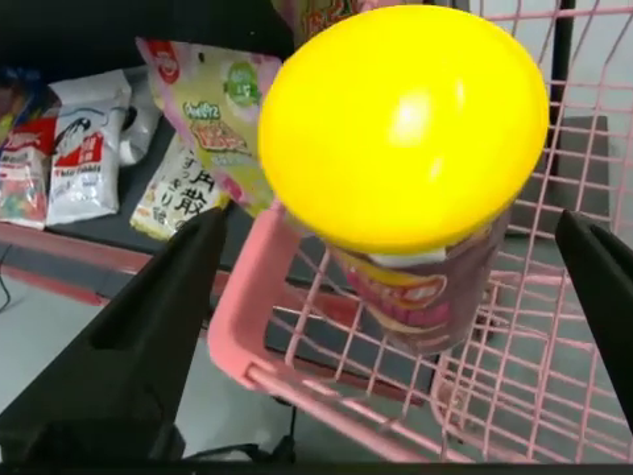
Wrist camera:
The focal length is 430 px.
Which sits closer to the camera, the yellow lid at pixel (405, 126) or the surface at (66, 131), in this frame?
The yellow lid at pixel (405, 126).

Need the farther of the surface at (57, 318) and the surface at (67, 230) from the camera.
The surface at (57, 318).

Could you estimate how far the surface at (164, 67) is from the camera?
38.5 centimeters.

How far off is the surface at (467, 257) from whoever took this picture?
10.9 centimeters.

